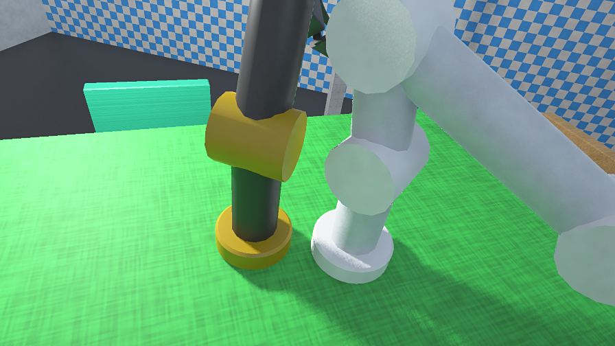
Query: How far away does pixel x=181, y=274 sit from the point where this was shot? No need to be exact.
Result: The depth is 19 inches.
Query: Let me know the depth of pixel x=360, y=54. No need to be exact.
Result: 13 inches from the camera.
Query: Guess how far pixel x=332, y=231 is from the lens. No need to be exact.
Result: It's roughly 20 inches from the lens.
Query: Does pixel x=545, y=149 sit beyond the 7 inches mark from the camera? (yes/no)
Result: Yes.
